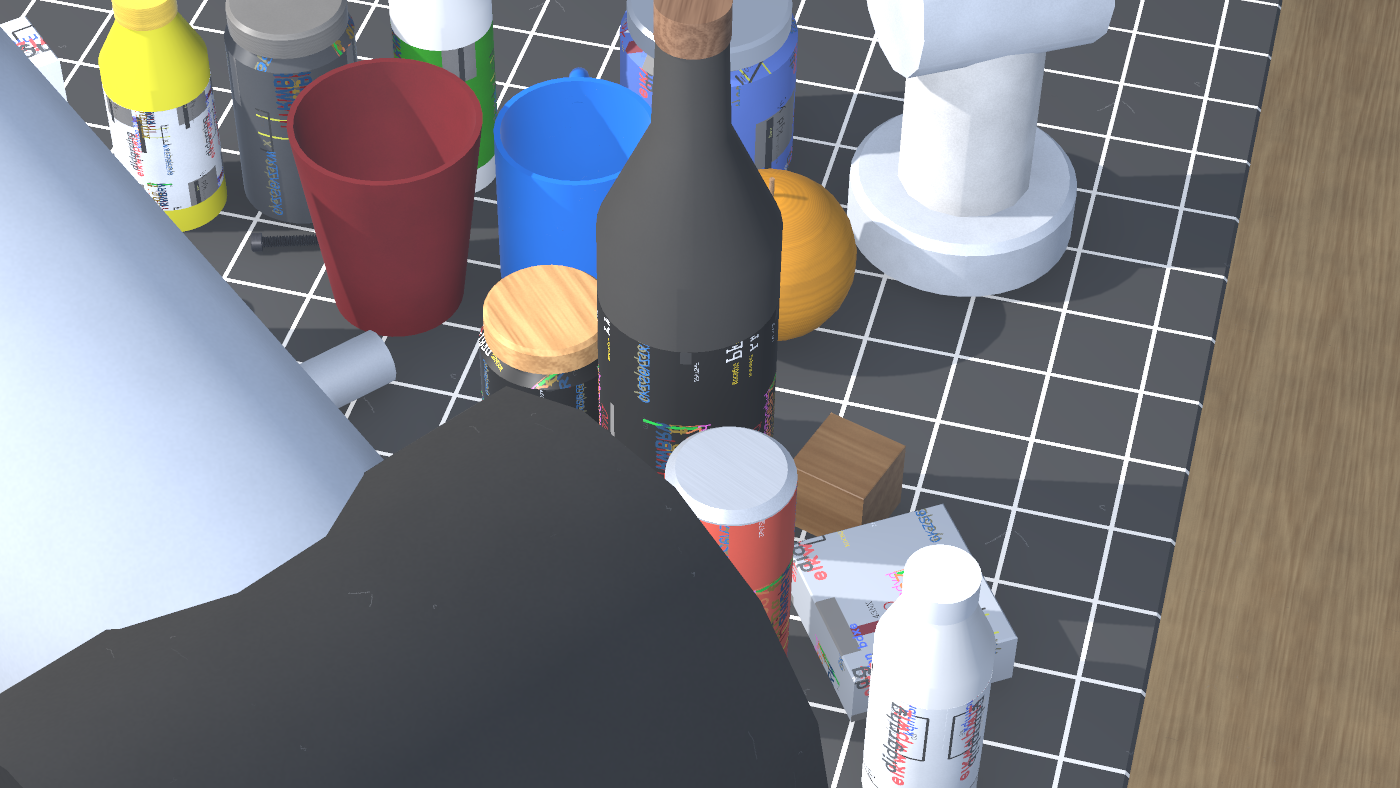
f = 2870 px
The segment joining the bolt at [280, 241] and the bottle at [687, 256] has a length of 0.35 metres.
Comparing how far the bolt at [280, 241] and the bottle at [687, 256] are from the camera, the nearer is the bottle.
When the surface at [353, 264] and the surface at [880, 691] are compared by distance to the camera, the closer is the surface at [880, 691].
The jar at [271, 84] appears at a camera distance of 1.36 metres.
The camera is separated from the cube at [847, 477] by 1.27 metres.
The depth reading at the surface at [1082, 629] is 1.26 metres.
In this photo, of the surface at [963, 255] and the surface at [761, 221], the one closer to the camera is the surface at [761, 221].
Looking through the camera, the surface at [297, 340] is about 1.38 metres away.
